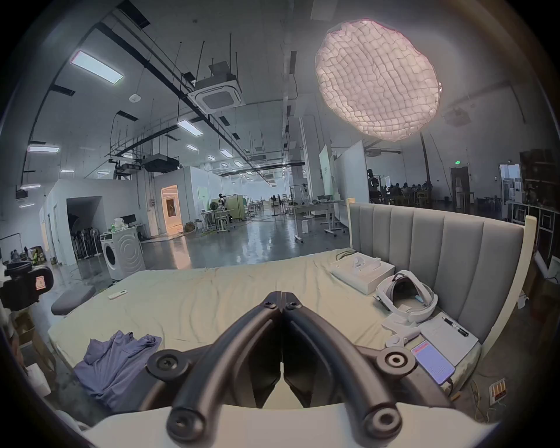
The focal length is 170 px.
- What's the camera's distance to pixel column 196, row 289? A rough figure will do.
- 85 centimeters
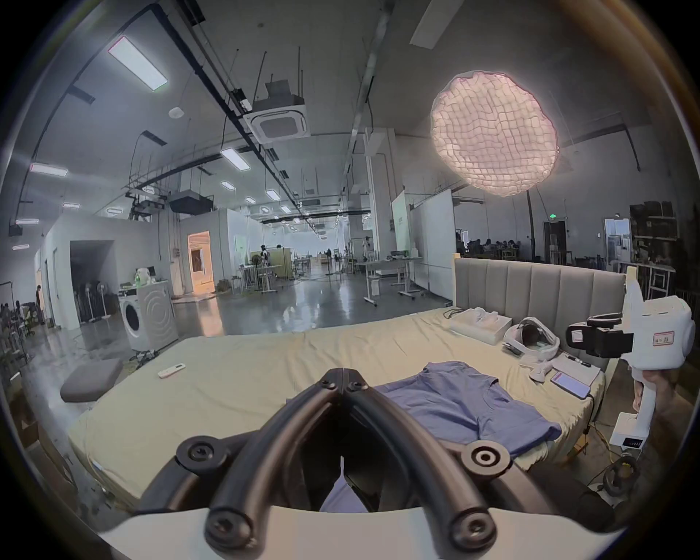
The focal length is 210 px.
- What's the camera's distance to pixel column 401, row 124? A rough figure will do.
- 539 centimeters
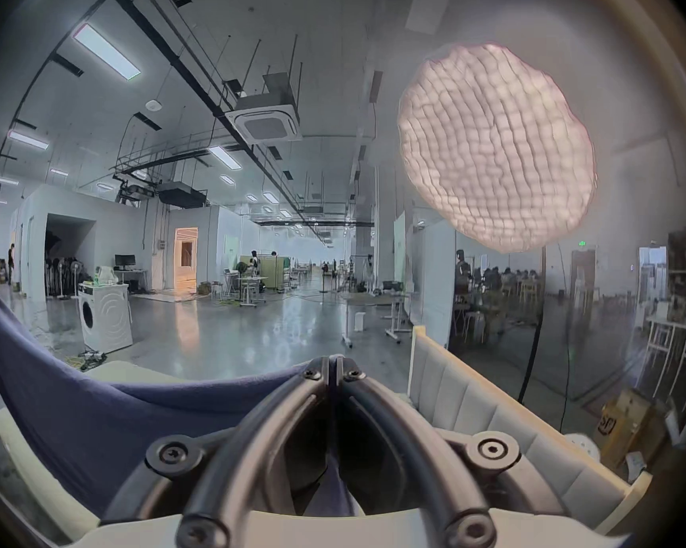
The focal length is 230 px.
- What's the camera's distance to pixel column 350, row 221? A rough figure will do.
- 745 centimeters
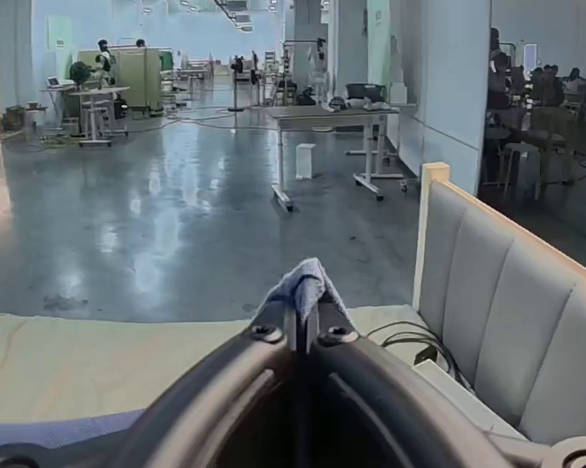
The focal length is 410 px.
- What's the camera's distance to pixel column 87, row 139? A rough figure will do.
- 518 centimeters
